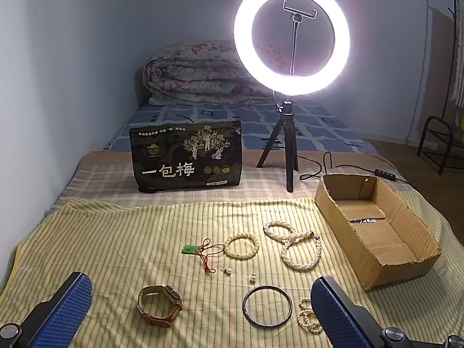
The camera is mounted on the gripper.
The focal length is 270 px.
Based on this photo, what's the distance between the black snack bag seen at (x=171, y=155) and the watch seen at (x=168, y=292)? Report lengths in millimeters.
About 303 millimeters.

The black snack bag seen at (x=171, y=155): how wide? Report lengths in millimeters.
About 139 millimeters.

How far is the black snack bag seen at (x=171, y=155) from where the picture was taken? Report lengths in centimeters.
About 54.7 centimeters.

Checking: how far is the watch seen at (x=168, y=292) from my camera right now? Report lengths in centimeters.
About 33.8 centimeters.

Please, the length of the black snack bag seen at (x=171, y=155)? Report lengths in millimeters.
About 234 millimeters.

